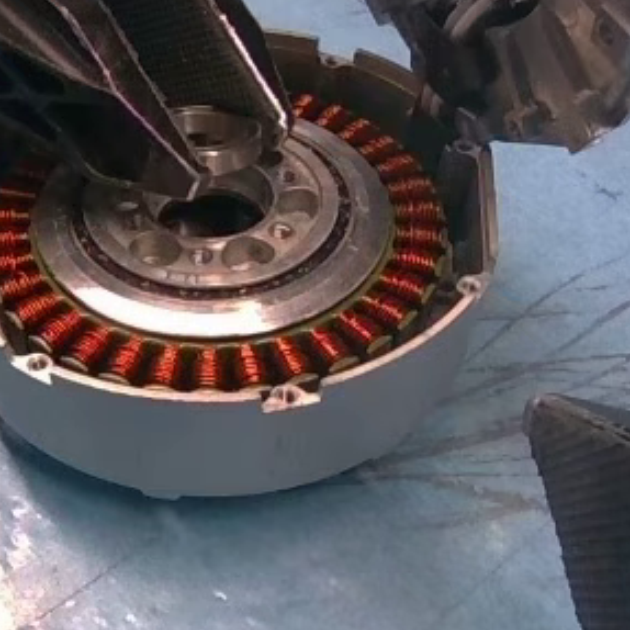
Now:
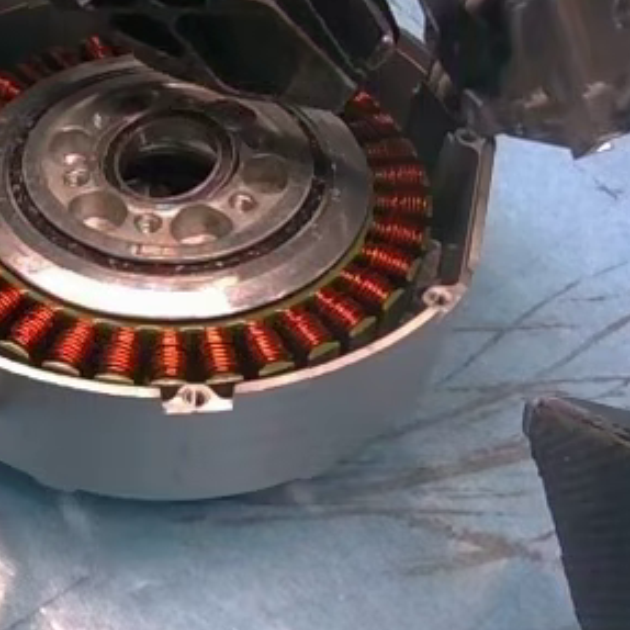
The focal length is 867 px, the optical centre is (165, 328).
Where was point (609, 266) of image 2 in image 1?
[610, 259]
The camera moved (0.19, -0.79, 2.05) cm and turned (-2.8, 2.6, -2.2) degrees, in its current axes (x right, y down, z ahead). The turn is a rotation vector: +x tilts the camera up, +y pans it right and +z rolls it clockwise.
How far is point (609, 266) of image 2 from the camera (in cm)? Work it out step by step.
In image 1: (610, 259)
Lens distortion: small
With the camera's turn undone = (610, 259) rotated by (2.8, -2.6, 2.2) degrees = (566, 234)
Parallax in x = 566 - 609 = -43 px
Pixels from centre = 566 - 165 = 401 px
Depth = (focal length * move right - pixels from centre * move ahead) / parallax = (867 * 0.19 - 401 * 2.05) / (-43) = (164.73 - 822.05) / (-43) = -657.32 / (-43) = 15.3 cm
